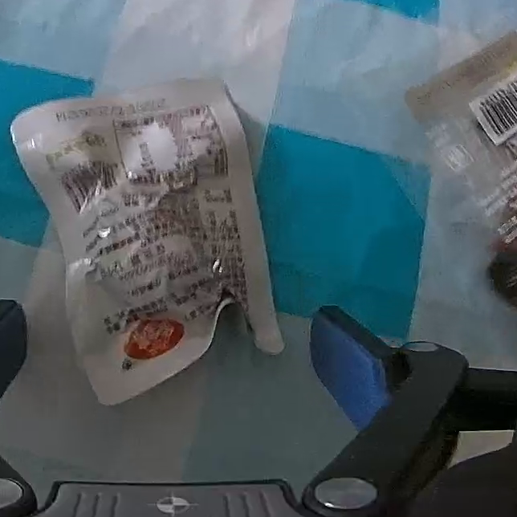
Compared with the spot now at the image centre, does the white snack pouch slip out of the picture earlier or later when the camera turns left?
later
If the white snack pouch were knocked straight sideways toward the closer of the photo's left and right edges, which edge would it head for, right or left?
left
